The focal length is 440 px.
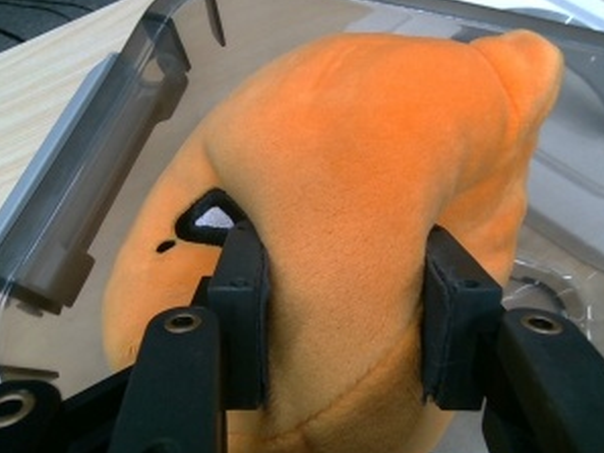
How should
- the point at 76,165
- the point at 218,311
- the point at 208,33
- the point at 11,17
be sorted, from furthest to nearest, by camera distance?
the point at 11,17, the point at 208,33, the point at 76,165, the point at 218,311

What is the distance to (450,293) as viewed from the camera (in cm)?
7.6

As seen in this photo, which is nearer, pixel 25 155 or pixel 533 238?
pixel 533 238

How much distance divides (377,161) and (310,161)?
0.013 m

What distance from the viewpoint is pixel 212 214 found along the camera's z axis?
113 millimetres

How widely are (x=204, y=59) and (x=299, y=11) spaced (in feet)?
0.128

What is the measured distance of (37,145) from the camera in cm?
27.9

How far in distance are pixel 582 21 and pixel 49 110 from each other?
36.6cm

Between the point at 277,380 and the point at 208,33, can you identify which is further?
the point at 208,33

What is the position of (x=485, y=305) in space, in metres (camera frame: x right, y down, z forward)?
(0.031, 0.013, 0.075)

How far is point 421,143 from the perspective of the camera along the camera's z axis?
0.091 m

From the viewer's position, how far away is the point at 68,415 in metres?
0.060

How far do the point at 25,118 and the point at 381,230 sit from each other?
0.290 meters

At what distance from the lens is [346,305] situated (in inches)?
3.27

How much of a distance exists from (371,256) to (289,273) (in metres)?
0.016

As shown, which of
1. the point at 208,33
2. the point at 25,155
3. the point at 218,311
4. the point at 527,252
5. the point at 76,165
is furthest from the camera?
the point at 25,155

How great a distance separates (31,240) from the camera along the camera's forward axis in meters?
0.115

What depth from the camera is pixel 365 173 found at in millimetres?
88

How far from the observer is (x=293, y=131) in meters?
0.092

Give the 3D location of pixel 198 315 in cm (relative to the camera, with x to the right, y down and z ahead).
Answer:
(-1.7, 1.5, 7.2)

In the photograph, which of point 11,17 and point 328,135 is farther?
point 11,17

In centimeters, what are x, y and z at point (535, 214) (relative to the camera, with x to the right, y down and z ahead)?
(13.6, -0.7, 25.8)

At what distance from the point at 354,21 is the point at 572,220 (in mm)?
185
